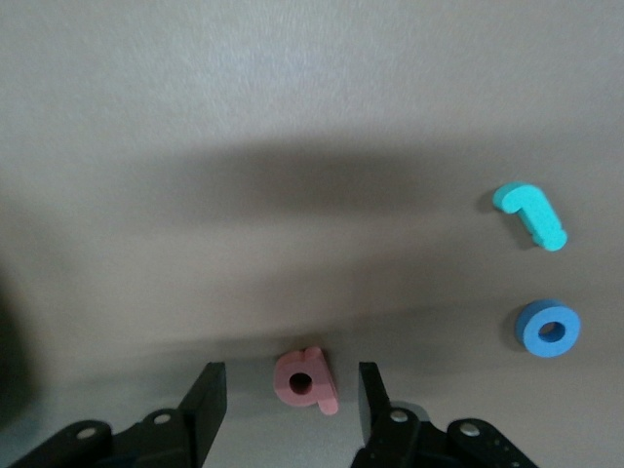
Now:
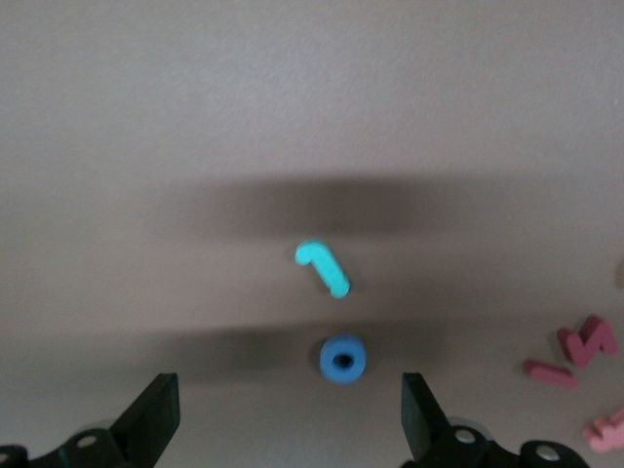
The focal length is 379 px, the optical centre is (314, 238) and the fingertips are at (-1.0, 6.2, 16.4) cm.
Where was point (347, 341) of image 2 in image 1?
[556, 307]
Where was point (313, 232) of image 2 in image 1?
[517, 173]
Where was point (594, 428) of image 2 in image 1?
out of view
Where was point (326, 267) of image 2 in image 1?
[539, 215]
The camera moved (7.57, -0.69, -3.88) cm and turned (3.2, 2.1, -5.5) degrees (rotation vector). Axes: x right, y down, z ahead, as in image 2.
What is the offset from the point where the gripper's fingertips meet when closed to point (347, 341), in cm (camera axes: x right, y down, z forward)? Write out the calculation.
In image 1: (556, 307)
Lens distortion: small
Without the rotation = (556, 307) rotated by (-3.2, -2.1, 5.5) degrees = (531, 349)
Parallax in x = 531 - 347 = 184 px
Pixels from centre = 531 - 314 = 217 px
Depth = (focal length · move right - pixels from centre · move ahead) / parallax = (379 · 7.57 - 217 · (-3.88)) / 184 = (2869.03 - (-841.96)) / 184 = 3710.99 / 184 = 20.2 cm
Right of the camera = (x - centre x) · depth / focal length = (347 - 314) · 20.2 / 379 = 1.8 cm
Down from the camera = (y - centre y) · depth / focal length = (341 - 238) · 20.2 / 379 = 5.5 cm
From the fingertips = (right, down, depth) - fingertips = (1.8, 5.5, 20.2) - (-1.0, 6.2, 16.4) = (2.8, -0.7, 3.8) cm
Would closing now pinch that exact spot? no
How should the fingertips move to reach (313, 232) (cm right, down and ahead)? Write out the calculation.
In image 1: (517, 173)
Lens distortion: small
Without the rotation = (517, 173) rotated by (-3.2, -2.1, 5.5) degrees = (502, 214)
Parallax in x = 502 - 313 = 189 px
Pixels from centre = 502 - 314 = 188 px
Depth = (focal length · move right - pixels from centre · move ahead) / parallax = (379 · 7.57 - 188 · (-3.88)) / 189 = (2869.03 - (-729.44)) / 189 = 3598.47 / 189 = 19.0 cm
Right of the camera = (x - centre x) · depth / focal length = (313 - 314) · 19.0 / 379 = -0.1 cm
Down from the camera = (y - centre y) · depth / focal length = (232 - 238) · 19.0 / 379 = -0.3 cm
From the fingertips = (right, down, depth) - fingertips = (-0.1, -0.3, 19.0) - (-1.0, 6.2, 16.4) = (0.9, -6.5, 2.6) cm
Would closing now pinch that exact spot? no
